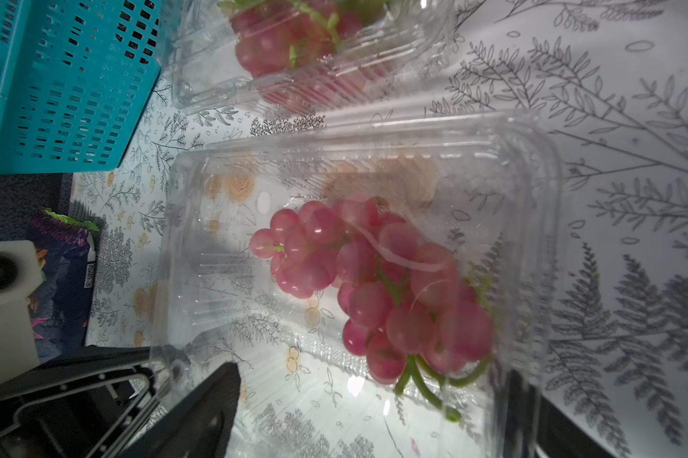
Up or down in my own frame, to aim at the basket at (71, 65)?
Up.
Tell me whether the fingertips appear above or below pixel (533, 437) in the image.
Above.
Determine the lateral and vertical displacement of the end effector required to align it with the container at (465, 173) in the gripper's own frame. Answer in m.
Right 0.053 m and up 0.052 m.
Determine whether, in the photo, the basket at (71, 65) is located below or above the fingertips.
Above.
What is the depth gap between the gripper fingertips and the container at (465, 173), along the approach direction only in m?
Approximately 0.067 m.
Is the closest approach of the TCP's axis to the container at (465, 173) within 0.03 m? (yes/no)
No.
